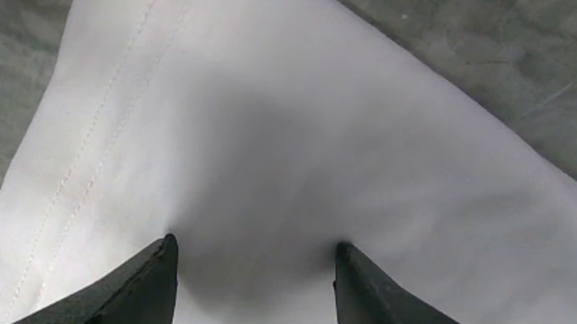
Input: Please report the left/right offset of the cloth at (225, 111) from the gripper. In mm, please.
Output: 7 mm left or so.
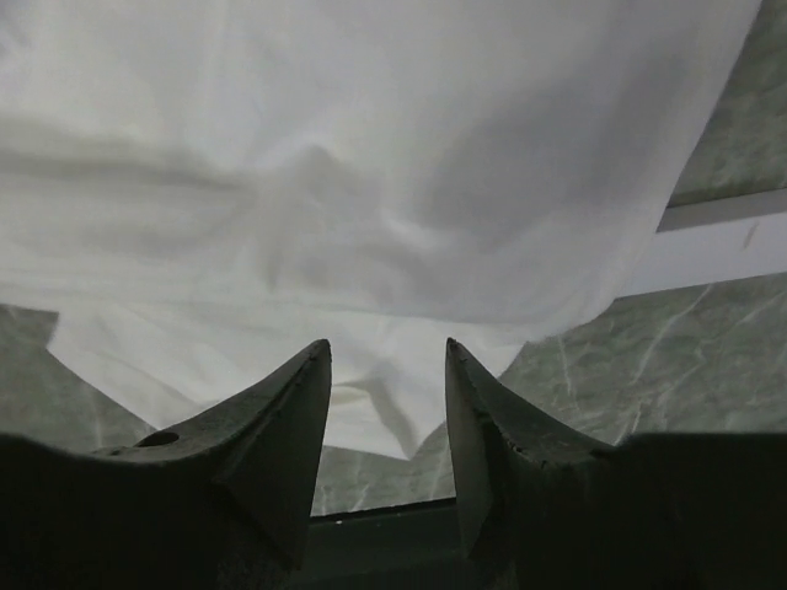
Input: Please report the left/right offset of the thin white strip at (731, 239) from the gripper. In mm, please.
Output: 136 mm right or so.
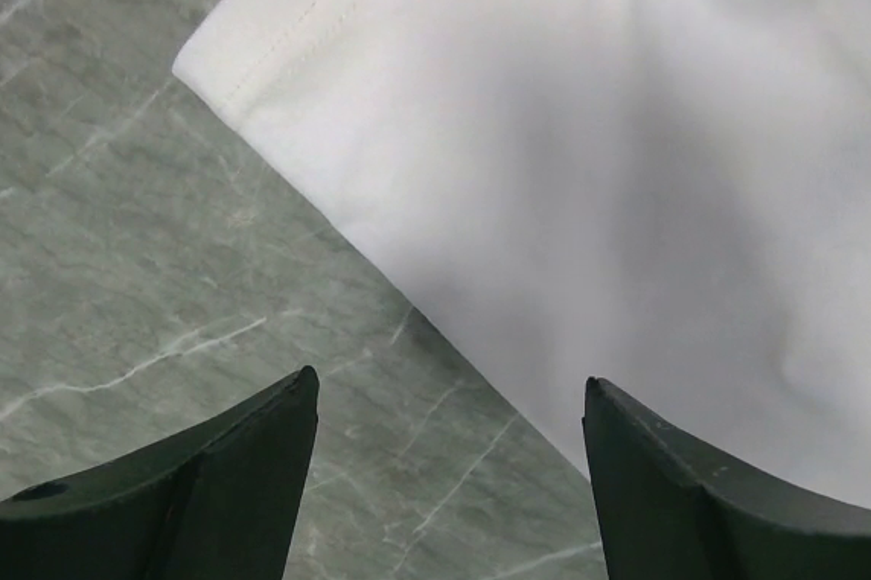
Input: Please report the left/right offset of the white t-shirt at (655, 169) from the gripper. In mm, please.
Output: 53 mm right or so.
